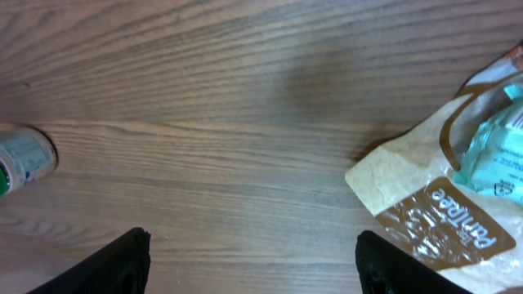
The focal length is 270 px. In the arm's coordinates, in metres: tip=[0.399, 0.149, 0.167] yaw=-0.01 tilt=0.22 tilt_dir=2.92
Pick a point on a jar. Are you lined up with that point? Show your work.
Jar: pixel (28, 153)
Where the gripper would land: (298, 116)
Gap right in the image ~ -0.310 m
Gap up in the image ~ -0.058 m
Image right, in the arm's axes = (cos(yaw), sin(yaw)) = (cos(-0.01), sin(-0.01)) = (1.000, -0.010)
Image up, in the arm's axes = (-sin(yaw), cos(yaw)) = (0.010, 1.000)
Move = gap right * image right + gap up * image up = -0.310 * (1.000, -0.010) + (-0.058) * (0.010, 1.000) = (-0.311, -0.055) m
Target = tip + move = (0.399, 0.149) + (-0.311, -0.055) = (0.088, 0.094) m
Distance to move = sqrt((-0.311)**2 + (-0.055)**2) = 0.316 m
Lined up (within 0.02 m)? 0.316 >= 0.02, so no
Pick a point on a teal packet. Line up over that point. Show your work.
Teal packet: pixel (489, 175)
Where the gripper would land: (298, 116)
Gap right in the image ~ 0.133 m
Gap up in the image ~ -0.016 m
Image right, in the arm's axes = (cos(yaw), sin(yaw)) = (cos(-0.01), sin(-0.01)) = (1.000, -0.010)
Image up, in the arm's axes = (-sin(yaw), cos(yaw)) = (0.010, 1.000)
Move = gap right * image right + gap up * image up = 0.133 * (1.000, -0.010) + (-0.016) * (0.010, 1.000) = (0.133, -0.017) m
Target = tip + move = (0.399, 0.149) + (0.133, -0.017) = (0.532, 0.132) m
Distance to move = sqrt(0.133**2 + (-0.017)**2) = 0.134 m
Already lined up (within 0.02 m)? 0.134 >= 0.02, so no
